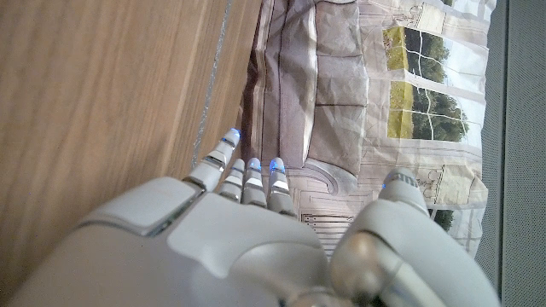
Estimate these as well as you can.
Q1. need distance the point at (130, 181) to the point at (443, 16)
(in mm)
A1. 1011 millimetres.

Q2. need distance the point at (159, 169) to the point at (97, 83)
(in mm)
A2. 105 millimetres.

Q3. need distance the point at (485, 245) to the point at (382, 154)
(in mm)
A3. 1205 millimetres.

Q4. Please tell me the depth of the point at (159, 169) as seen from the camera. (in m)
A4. 0.209 metres.

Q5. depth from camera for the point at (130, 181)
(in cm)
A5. 16.6 centimetres.

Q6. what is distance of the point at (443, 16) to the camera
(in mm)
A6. 679 millimetres.

